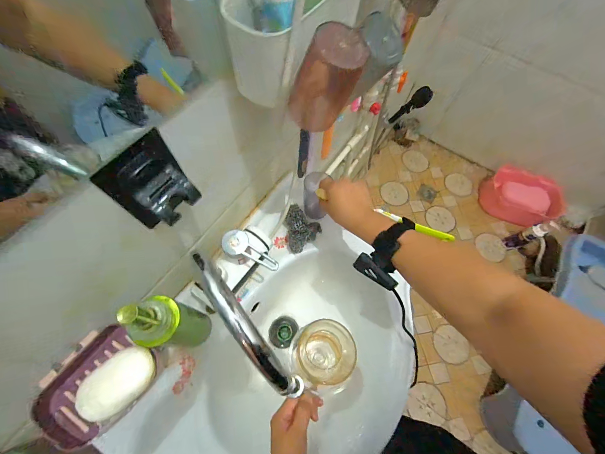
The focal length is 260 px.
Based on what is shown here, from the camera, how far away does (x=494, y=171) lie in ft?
4.79

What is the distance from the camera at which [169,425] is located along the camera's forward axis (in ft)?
1.41

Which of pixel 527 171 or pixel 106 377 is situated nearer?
pixel 106 377

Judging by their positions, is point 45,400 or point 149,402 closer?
point 45,400

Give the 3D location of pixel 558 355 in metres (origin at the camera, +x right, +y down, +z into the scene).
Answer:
(0.222, 0.111, 0.229)

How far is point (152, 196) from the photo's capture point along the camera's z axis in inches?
10.96

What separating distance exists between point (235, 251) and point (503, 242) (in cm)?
158.6

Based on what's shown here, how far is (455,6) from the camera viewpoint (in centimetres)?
131.5

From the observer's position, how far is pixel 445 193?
1.57 m

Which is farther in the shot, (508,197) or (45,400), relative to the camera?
(508,197)

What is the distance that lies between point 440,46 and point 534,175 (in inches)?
32.78

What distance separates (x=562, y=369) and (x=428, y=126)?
1739mm

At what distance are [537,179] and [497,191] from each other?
185 millimetres

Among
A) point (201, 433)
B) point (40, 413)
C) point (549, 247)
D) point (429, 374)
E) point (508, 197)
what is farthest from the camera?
point (508, 197)

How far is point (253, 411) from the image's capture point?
1.561 feet

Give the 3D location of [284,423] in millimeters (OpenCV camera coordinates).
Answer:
(-25, 273, 367)

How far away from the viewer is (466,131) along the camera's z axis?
1.47m

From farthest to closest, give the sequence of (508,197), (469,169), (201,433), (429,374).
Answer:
1. (469,169)
2. (508,197)
3. (429,374)
4. (201,433)

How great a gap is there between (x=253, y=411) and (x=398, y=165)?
1.55 meters

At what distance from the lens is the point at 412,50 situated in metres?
1.59

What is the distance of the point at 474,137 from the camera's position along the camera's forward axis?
1463 mm

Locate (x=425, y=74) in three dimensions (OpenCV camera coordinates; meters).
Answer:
(0.725, -0.904, 1.564)

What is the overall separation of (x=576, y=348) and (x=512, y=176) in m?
1.51
